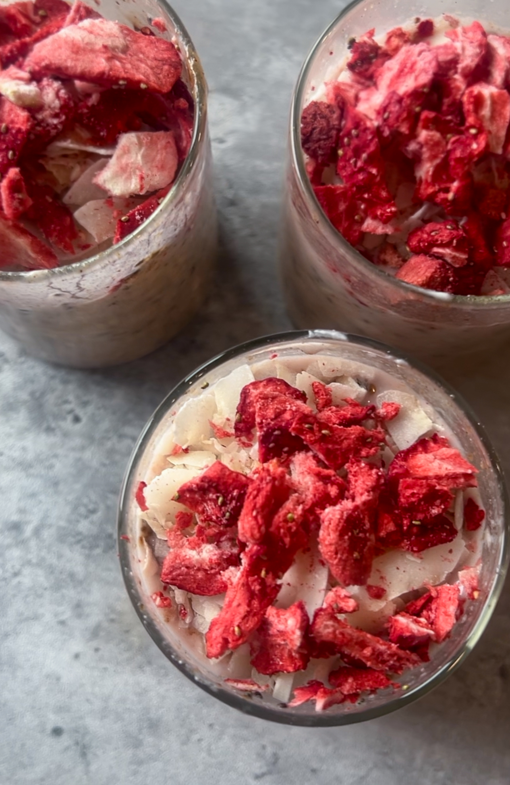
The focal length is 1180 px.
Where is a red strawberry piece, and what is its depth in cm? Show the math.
Pixel: (107, 57)
Opposite edges: (32, 49), (181, 64)
Apparent size = √((181 - 32)² + (64 - 49)²) = 150 px
True size ≈ 2.9 cm
Distance from the camera = focal length · true size / apparent size = 1180 · 2.9 / 150 = 22.8 cm
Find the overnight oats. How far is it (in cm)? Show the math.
Pixel: (314, 529)
Opposite edges: (198, 372), (430, 686)
Apparent size = √((430 - 198)² + (686 - 372)²) = 390 px
True size ≈ 7.3 cm
Distance from the camera = focal length · true size / apparent size = 1180 · 7.3 / 390 = 22.1 cm
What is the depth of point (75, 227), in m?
0.231
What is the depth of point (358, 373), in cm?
23.8
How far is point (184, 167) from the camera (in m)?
0.227
